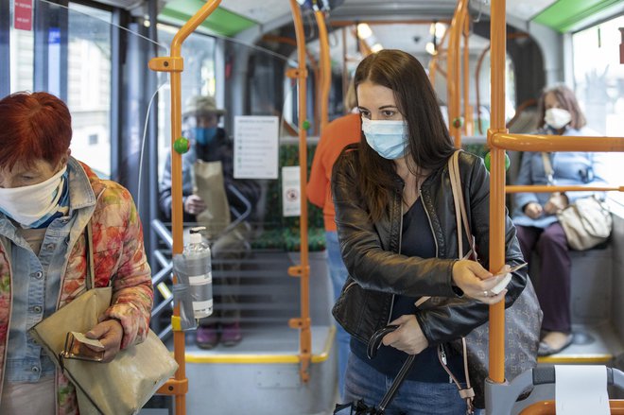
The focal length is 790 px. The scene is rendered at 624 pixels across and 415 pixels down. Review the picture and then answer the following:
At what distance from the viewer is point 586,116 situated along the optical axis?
523 cm

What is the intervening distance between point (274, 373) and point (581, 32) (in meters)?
3.34

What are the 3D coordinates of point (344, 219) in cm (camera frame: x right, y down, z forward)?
(8, 3, 186)

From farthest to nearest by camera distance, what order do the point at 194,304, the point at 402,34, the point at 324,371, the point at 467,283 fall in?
the point at 402,34 > the point at 324,371 > the point at 194,304 > the point at 467,283

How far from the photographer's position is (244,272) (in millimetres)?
4535

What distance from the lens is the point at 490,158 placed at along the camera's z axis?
173 centimetres

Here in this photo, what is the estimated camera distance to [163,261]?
3.90 meters

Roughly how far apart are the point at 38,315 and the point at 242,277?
278 cm

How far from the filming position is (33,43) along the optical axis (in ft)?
7.66

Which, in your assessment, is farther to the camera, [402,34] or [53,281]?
[402,34]

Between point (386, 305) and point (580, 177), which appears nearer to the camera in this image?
point (386, 305)

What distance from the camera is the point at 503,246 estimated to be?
1.67 metres

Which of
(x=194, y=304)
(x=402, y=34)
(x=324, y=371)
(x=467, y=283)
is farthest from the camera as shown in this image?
(x=402, y=34)

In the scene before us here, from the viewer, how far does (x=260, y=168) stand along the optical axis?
4.38 meters

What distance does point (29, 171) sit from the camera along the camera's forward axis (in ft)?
5.52

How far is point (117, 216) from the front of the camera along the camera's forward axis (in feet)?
6.07

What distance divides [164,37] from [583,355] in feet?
8.90

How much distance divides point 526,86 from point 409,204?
6.17 m

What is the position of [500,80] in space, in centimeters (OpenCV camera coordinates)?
(39, -26, 162)

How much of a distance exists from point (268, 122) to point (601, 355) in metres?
2.19

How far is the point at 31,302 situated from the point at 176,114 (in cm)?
94

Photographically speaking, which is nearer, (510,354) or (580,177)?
(510,354)

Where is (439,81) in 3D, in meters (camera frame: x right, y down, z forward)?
(1.65, -1.63, 10.20)
